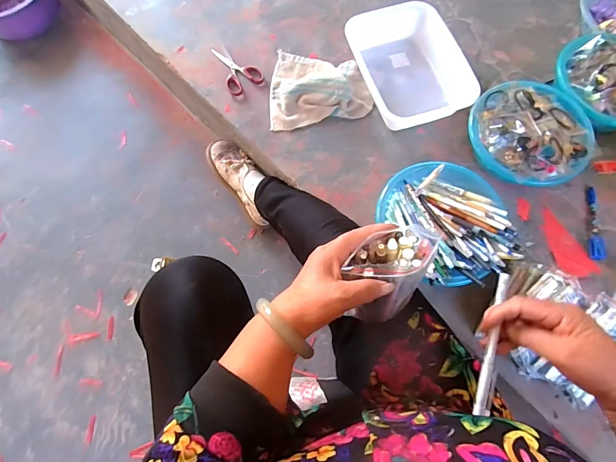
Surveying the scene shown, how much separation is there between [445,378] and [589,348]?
15.6cm

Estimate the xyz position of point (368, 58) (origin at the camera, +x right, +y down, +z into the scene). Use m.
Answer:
(0.136, -0.389, 0.783)

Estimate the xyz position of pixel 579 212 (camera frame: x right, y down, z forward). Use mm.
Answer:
(537, -36, 693)

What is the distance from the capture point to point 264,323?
327mm

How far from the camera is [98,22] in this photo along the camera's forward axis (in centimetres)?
106.5

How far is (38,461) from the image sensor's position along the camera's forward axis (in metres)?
0.73

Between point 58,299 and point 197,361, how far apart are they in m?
0.64

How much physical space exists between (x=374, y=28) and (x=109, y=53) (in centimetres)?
80.6

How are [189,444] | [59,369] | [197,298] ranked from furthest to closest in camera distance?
[59,369]
[197,298]
[189,444]

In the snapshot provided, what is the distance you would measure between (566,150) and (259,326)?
645 mm

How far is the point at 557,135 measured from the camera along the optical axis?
2.116ft

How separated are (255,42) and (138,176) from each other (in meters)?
0.44

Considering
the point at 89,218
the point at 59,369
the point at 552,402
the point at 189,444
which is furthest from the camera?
the point at 89,218

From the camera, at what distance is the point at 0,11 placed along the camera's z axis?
103.6 cm

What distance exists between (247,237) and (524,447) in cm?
72.1

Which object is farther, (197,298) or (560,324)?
(197,298)

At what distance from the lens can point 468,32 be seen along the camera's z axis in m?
0.84

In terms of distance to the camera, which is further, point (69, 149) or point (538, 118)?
point (69, 149)

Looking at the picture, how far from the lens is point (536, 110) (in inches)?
26.56

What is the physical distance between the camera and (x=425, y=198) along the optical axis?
0.66m

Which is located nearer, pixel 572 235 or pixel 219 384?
pixel 219 384

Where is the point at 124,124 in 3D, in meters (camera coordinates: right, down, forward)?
(-0.506, -0.295, 0.966)

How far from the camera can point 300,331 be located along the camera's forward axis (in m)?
0.32
